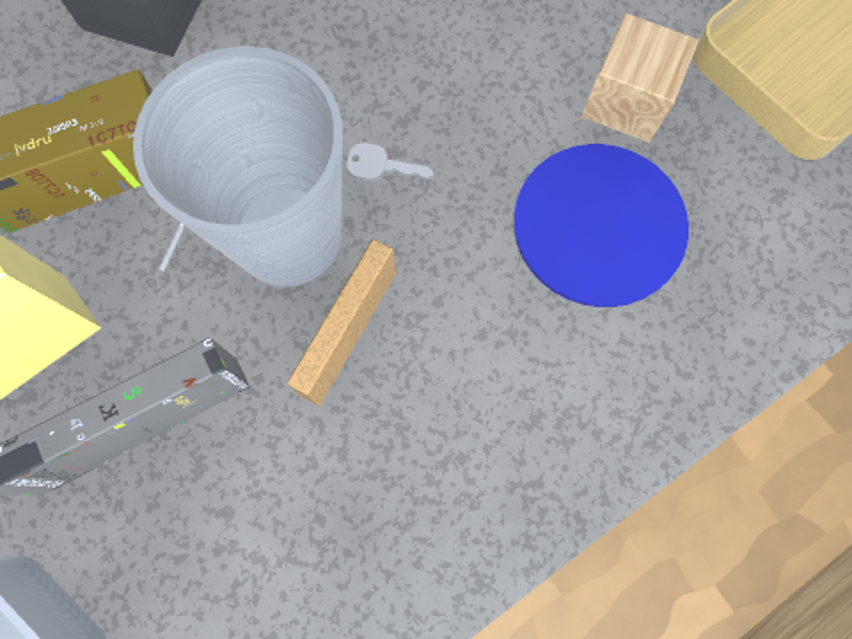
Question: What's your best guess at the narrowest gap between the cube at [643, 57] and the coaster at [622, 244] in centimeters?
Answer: approx. 1.0 centimeters

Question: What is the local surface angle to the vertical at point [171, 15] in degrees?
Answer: approx. 0°

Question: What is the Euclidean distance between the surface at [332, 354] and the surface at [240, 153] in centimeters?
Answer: approx. 10.0 centimeters

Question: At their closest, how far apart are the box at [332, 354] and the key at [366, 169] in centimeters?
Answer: approx. 4.5 centimeters

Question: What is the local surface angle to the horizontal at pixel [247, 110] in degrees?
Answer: approx. 83°

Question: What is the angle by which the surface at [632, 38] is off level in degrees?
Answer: approx. 0°

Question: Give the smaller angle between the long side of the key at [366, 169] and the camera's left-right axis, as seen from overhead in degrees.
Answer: approx. 12°

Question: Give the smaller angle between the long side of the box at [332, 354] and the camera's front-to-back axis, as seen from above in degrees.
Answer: approx. 27°

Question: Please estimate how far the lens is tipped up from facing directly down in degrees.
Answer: approx. 15°

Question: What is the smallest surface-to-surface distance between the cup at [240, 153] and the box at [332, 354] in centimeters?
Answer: approx. 1.6 centimeters

